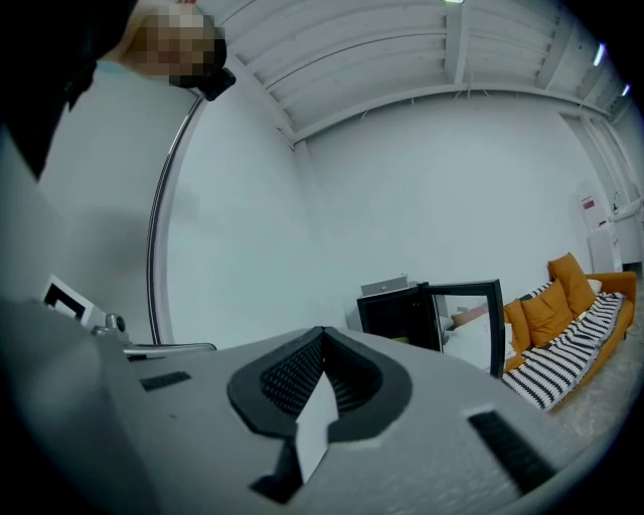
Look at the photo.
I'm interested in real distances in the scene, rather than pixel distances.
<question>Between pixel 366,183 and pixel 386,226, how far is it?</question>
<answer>approx 16.6 inches</answer>
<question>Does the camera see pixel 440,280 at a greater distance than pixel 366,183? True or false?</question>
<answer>false</answer>
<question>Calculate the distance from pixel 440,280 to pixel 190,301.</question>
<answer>Just about 53.1 inches.</answer>
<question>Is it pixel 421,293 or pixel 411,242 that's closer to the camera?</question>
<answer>Pixel 421,293.</answer>
